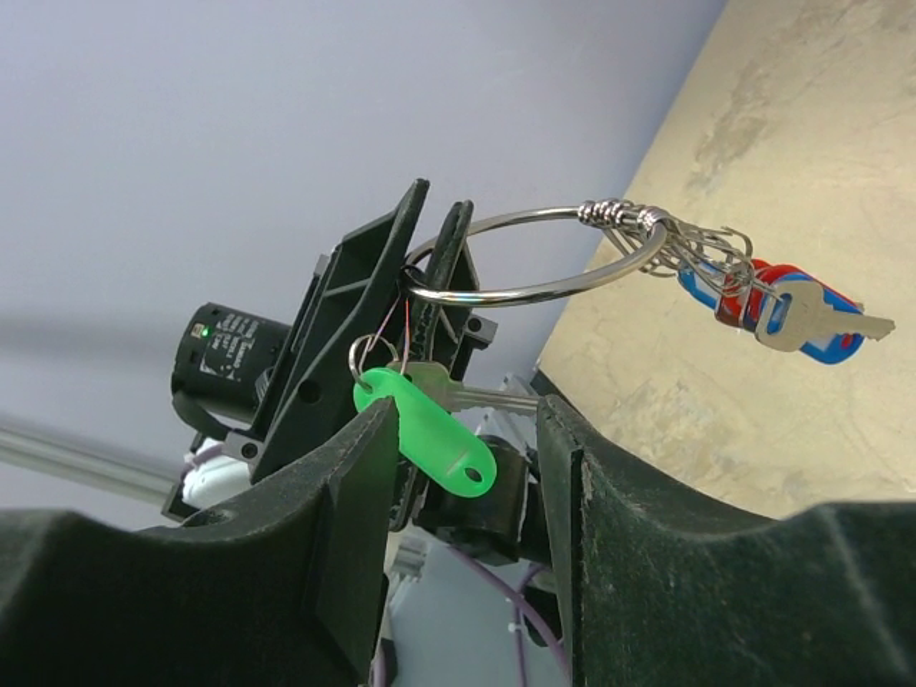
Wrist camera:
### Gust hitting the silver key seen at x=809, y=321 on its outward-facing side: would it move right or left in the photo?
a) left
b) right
a) left

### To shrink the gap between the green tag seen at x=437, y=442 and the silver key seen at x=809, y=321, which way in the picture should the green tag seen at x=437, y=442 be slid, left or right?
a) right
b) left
a) right

